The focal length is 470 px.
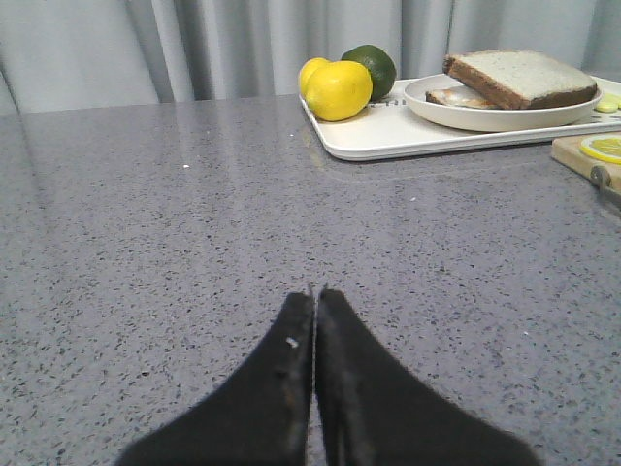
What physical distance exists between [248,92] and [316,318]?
25.73 inches

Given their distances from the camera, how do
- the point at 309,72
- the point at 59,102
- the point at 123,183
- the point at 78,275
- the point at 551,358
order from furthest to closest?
the point at 59,102 → the point at 309,72 → the point at 123,183 → the point at 78,275 → the point at 551,358

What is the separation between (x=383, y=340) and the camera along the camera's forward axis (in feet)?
0.707

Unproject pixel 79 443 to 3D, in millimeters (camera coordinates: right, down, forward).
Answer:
(-86, 86, 178)

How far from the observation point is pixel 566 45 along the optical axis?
740 mm

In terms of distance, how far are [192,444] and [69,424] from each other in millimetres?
157

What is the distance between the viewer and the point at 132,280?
27.3cm

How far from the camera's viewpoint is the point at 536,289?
24.1 centimetres

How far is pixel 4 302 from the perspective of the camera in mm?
262

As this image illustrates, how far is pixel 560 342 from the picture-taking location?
0.209 m

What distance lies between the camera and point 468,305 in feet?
0.764

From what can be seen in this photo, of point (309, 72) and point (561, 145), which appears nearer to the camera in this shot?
point (561, 145)

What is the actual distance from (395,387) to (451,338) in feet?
0.497

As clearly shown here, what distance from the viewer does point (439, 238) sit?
28.9cm

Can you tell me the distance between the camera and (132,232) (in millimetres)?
326

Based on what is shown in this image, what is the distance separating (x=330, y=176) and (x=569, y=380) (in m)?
0.242

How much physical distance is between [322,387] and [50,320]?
19.9 centimetres

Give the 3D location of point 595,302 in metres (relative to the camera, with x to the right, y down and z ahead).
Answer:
(0.137, 0.044, 0.232)

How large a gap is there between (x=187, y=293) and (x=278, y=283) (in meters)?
0.049

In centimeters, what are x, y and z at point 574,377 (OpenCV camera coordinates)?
(10.5, 6.6, 19.2)

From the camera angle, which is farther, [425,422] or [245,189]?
[245,189]

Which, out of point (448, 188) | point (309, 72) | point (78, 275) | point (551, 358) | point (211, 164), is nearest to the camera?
point (551, 358)

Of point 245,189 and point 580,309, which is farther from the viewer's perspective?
point 245,189
